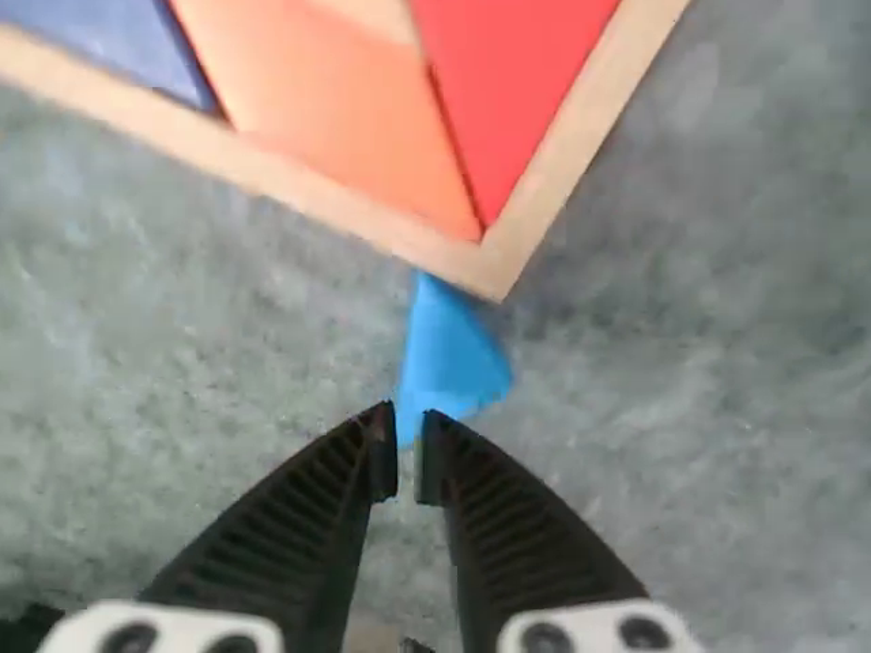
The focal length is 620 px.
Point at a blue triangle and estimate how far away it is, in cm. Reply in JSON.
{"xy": [455, 366], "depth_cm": 12.9}
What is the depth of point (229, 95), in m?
0.106
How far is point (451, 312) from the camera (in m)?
0.125
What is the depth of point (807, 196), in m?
0.122
